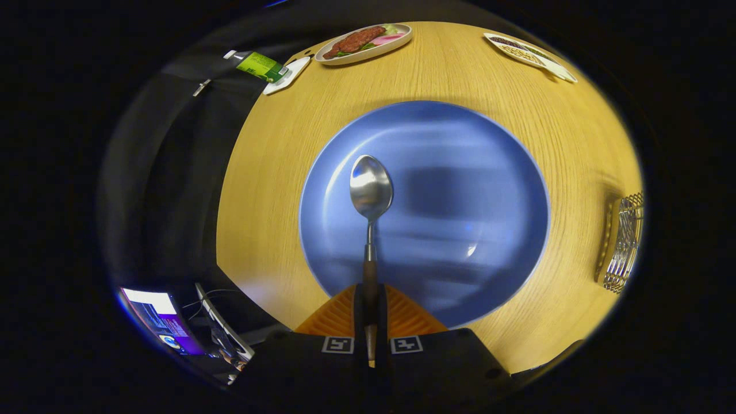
what's the gap in depth from the spoon at (370, 190) to the wooden table at (259, 190)
(Unit: cm)
Answer: The gap is 9.4 cm.
What's the depth of the blue plate at (494, 190) in this frame, in cm?
Answer: I'd estimate 12.0 cm.
is the point at (332, 94) nearer to camera compared to the point at (387, 287)
Answer: nope
